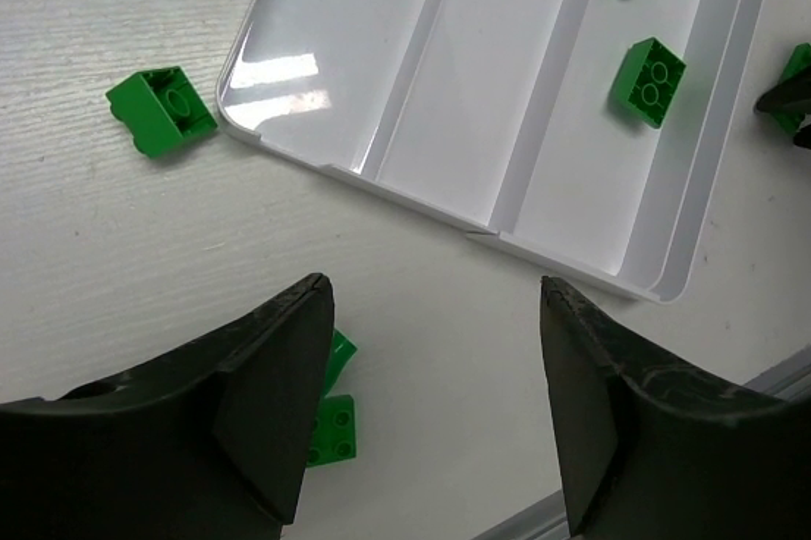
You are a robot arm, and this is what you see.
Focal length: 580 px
Input: If the robot picked up the green brick near (x=647, y=79), which horizontal direction would it need to carry it to reach the green lego near (x=154, y=101)?
Output: left
Input: Answer right or left: where is the green brick near (x=647, y=79) relative to the white tray near (x=439, y=31) in the photo?
Output: right
Input: So to get the green lego near (x=154, y=101) to the green brick near (x=647, y=79), are we moving it closer to the camera or farther from the camera?
Output: farther
Input: Is the green brick near (x=647, y=79) under 8 centimeters wide? Write 1 for yes and 0 for no.
Output: 1
